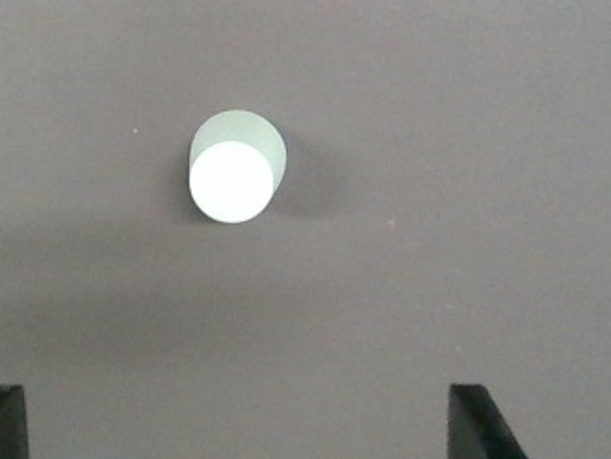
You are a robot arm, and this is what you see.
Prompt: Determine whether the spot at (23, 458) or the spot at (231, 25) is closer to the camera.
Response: the spot at (23, 458)

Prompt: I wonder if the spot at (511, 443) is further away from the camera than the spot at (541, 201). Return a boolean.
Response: false

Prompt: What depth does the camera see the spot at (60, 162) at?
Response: 55.9 cm

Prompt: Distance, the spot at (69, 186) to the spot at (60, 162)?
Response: 2.1 cm

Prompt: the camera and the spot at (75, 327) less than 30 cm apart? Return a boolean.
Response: false

